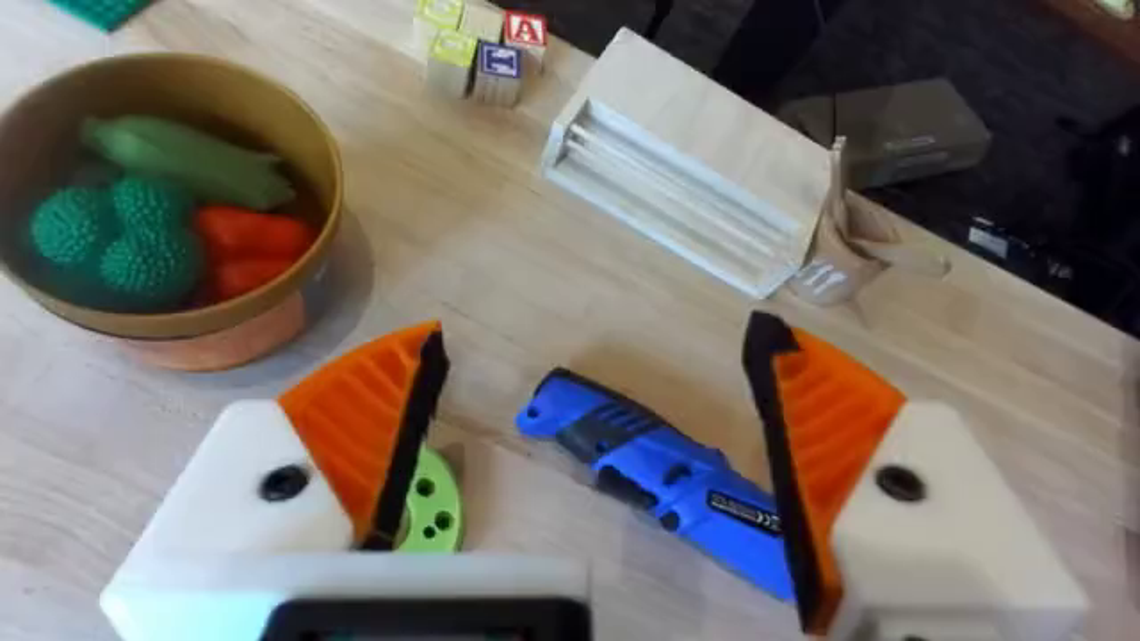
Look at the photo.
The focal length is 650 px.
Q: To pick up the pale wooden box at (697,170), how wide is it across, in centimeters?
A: About 11.8 centimeters across.
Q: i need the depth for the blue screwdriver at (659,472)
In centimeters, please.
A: Somewhere near 34.2 centimeters.
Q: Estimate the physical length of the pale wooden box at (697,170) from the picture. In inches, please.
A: It measures roughly 7.2 inches.
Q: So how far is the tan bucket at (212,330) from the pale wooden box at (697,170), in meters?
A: It's about 0.300 meters.
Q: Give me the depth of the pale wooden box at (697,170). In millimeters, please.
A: 434 millimeters or so.
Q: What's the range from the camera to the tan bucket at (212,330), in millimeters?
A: About 274 millimeters from the camera.
